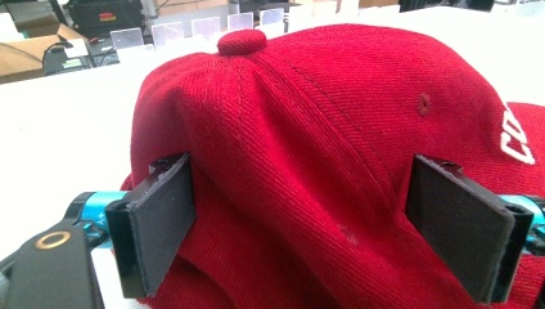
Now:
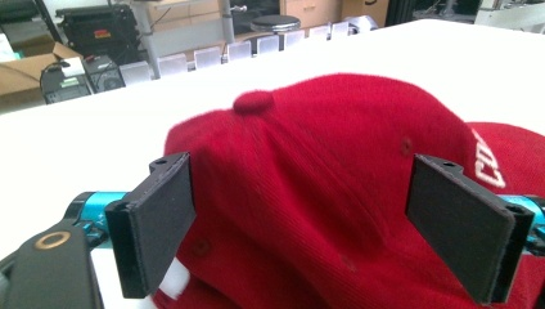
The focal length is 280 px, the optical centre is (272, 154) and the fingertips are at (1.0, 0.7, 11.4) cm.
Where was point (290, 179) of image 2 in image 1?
[281, 131]
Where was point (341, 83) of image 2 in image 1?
[349, 30]
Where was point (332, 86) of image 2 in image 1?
[338, 33]
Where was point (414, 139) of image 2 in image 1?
[433, 97]
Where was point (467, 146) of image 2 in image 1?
[493, 113]
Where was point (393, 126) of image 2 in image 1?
[410, 80]
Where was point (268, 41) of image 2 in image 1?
[271, 14]
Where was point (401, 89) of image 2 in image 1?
[420, 41]
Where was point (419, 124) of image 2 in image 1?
[440, 81]
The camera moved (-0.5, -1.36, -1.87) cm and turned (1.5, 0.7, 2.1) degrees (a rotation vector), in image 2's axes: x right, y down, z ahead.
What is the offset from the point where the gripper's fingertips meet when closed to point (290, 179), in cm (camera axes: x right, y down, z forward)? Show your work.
Match in image 1: (281, 131)
Lens distortion: small
Without the rotation = (281, 131) rotated by (-1.5, -0.7, -2.1) degrees = (277, 138)
Disparity in y = 138 − 179 = -41 px
Pixels from centre = 138 − 154 = -16 px
Depth = (focal length × move down − pixels from centre × move ahead) ÷ disparity = (280 × (-1.36) − (-16) × (-1.87)) ÷ (-41) = (-380.8 − 29.92) ÷ (-41) = -410.72 ÷ (-41) = 10.0 cm
Right of the camera = (x − centre x) × depth ÷ focal length = (290 − 272) × 10.0 ÷ 280 = 0.6 cm
Down from the camera = (y − centre y) × depth ÷ focal length = (179 − 154) × 10.0 ÷ 280 = 0.9 cm
From the fingertips = (right, down, depth) − fingertips = (0.6, 0.9, 10.0) − (1.0, 0.7, 11.4) = (-0.4, 0.2, -1.4) cm
Between the fingers? yes
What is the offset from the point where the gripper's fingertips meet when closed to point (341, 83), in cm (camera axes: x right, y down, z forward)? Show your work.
Match in image 1: (349, 30)
Lens distortion: small
Without the rotation = (349, 30) rotated by (-1.5, -0.7, -2.1) degrees = (340, 36)
Disparity in y = 36 − 83 = -47 px
Pixels from centre = 36 − 154 = -118 px
Depth = (focal length × move down − pixels from centre × move ahead) ÷ disparity = (280 × (-1.36) − (-118) × (-1.87)) ÷ (-47) = (-380.8 − 220.66) ÷ (-47) = -601.46 ÷ (-47) = 12.8 cm
Right of the camera = (x − centre x) × depth ÷ focal length = (341 − 272) × 12.8 ÷ 280 = 3.2 cm
Down from the camera = (y − centre y) × depth ÷ focal length = (83 − 154) × 12.8 ÷ 280 = -3.2 cm
From the fingertips = (right, down, depth) − fingertips = (3.2, -3.2, 12.8) − (1.0, 0.7, 11.4) = (2.2, -3.9, 1.4) cm
Between the fingers? no
